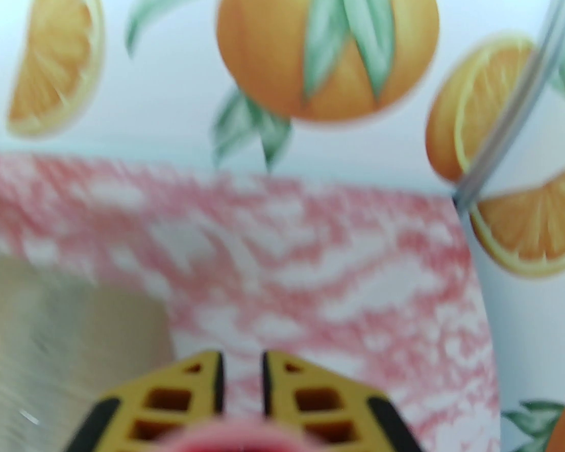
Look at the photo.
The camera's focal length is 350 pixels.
the point at (288,360) observed depth (millimetres) ... 82
the point at (254,304) observed depth (millimetres) ... 367
the point at (449,112) observed depth (millimetres) ... 421
the point at (328,10) observed depth (millimetres) ... 315
the point at (439,39) observed depth (millimetres) ... 332
